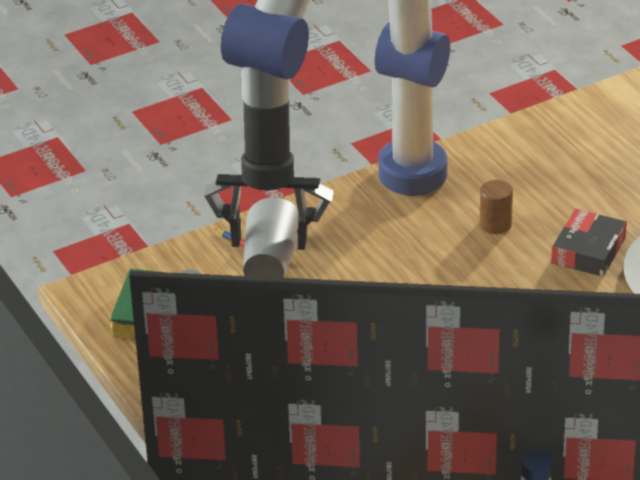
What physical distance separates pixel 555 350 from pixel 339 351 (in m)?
0.22

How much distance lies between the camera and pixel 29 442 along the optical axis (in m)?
2.29

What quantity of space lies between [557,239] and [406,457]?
24.07 inches

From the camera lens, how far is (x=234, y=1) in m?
4.80

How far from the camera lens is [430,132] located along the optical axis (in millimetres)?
3185

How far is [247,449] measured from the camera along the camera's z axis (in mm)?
2581

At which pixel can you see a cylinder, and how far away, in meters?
(496,206), 3.118 meters

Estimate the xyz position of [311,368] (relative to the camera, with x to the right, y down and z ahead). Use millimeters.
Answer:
(-9, 131, 2500)

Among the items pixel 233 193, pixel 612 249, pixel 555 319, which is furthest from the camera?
pixel 612 249

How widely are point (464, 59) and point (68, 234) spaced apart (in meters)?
0.87

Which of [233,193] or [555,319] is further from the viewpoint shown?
[233,193]

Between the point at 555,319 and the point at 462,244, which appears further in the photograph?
the point at 462,244

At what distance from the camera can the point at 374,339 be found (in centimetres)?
246.6

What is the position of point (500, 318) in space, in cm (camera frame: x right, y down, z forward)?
(17.9, 7.8, 243.2)

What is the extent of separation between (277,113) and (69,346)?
1.37 meters

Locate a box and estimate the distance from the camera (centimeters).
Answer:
(589,242), 308.6 centimeters

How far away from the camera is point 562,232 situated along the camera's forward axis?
3.10 meters

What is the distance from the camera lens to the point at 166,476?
2.62m

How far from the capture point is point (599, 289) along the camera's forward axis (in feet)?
10.03
